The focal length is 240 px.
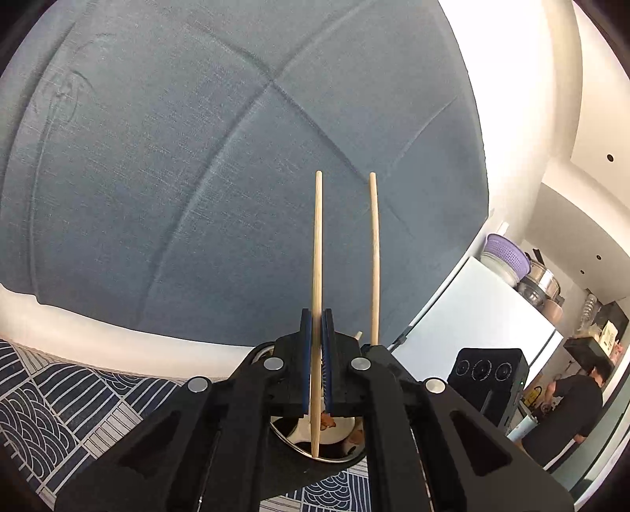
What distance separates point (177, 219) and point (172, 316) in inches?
5.14

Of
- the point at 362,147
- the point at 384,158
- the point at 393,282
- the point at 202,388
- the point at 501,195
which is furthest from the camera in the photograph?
the point at 501,195

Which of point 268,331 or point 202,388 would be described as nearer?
point 202,388

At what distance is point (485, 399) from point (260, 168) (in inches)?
11.43

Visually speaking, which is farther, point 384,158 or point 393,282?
point 393,282

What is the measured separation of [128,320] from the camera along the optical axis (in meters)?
0.217

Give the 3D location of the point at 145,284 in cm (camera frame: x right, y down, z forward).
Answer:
(-17.6, 3.0, 20.8)

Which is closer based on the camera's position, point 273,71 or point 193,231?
point 273,71

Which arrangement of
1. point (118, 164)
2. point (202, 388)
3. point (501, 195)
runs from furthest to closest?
point (501, 195) > point (118, 164) > point (202, 388)

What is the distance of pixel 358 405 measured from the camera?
0.213ft

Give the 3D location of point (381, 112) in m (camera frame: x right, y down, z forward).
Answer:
(0.079, -0.170, 0.242)

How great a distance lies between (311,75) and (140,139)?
0.158m

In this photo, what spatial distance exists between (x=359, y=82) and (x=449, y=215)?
39.7cm

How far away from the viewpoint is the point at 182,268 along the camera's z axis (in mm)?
223

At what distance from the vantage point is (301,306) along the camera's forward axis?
36.8cm

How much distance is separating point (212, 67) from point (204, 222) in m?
0.140

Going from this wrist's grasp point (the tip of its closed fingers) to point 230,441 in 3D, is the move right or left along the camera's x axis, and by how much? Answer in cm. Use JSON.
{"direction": "left", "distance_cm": 2.0}

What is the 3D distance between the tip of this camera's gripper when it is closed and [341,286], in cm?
26.8

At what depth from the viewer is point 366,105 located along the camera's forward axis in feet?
0.745

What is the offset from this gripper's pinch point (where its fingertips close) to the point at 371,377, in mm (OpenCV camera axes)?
(19, 5, -61)

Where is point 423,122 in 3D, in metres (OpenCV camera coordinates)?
(0.157, -0.193, 0.286)

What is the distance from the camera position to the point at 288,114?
0.629 ft

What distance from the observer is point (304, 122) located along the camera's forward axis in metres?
0.205

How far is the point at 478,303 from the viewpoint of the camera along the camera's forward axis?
71.7 cm

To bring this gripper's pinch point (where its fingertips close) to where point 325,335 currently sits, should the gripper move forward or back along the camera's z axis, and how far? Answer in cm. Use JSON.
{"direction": "back", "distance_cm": 3.4}

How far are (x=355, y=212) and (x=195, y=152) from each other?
21.1 centimetres

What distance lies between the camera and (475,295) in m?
0.732
